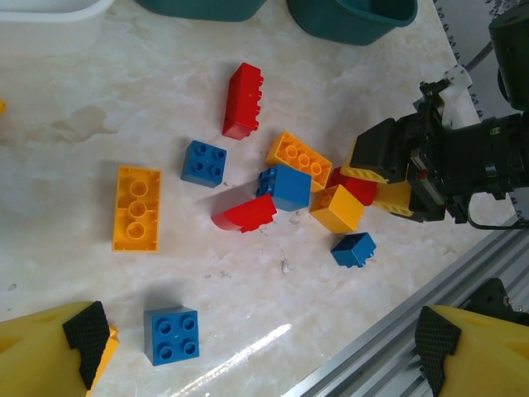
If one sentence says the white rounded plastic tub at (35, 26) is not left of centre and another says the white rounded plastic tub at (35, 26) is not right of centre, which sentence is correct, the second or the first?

The second

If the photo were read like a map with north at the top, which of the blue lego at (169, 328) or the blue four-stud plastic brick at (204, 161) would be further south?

The blue lego

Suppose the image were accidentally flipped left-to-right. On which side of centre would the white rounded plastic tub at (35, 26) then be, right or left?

Right

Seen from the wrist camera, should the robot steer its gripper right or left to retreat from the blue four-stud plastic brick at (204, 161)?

Right

